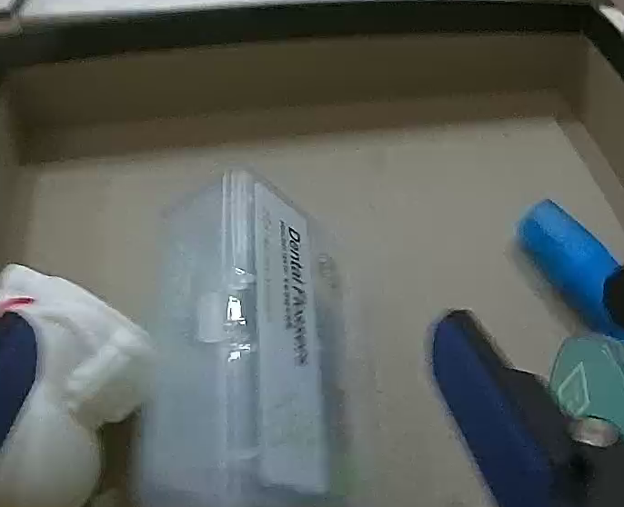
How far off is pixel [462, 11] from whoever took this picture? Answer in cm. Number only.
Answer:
22.4
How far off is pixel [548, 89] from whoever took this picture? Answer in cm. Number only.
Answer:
26.1
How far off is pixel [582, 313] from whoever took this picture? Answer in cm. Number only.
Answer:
19.0
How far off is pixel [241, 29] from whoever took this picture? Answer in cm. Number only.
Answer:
20.9
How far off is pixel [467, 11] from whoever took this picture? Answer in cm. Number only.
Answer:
22.4
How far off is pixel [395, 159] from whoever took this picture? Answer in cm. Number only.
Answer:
23.5
